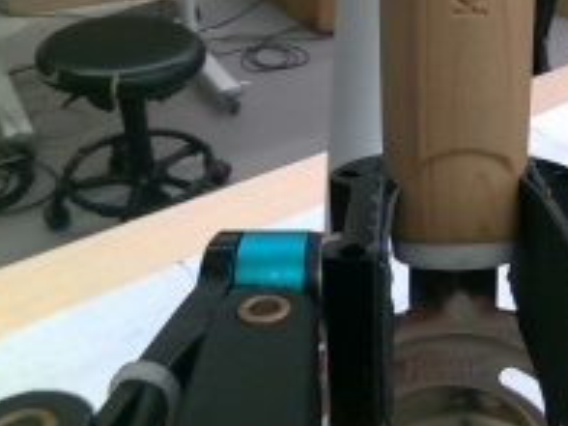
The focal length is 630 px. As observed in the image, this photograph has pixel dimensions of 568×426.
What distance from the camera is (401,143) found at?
9.6cm

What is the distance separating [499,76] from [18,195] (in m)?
1.653

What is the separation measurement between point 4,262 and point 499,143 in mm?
1491

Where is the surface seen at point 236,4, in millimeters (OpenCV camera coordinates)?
(-190, -866, 2635)

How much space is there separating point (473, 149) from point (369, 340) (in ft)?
0.115

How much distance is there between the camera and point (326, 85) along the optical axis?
2087mm

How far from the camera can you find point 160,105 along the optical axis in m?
1.965

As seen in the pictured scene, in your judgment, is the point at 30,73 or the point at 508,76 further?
the point at 30,73

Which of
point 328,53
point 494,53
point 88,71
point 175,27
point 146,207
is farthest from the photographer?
point 328,53

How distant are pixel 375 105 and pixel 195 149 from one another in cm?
139.3

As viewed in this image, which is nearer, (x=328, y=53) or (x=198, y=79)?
(x=198, y=79)

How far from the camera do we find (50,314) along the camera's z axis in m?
0.472

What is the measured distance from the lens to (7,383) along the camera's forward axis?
42.1 centimetres

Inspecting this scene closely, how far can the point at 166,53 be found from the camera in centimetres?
125.5

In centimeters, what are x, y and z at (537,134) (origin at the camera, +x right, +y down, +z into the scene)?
(27.7, -8.5, 65.1)

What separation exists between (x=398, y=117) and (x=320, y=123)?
1.820 metres

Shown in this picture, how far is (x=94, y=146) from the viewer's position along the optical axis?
1531mm

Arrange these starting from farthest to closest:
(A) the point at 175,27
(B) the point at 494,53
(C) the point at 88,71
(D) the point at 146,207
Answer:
(D) the point at 146,207 > (A) the point at 175,27 > (C) the point at 88,71 > (B) the point at 494,53

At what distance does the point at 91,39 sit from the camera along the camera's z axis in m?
1.298

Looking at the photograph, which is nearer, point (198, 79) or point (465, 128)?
point (465, 128)

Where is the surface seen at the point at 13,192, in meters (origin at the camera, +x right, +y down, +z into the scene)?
(-0.627, -0.051, 1.611)

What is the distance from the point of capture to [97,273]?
0.503 m
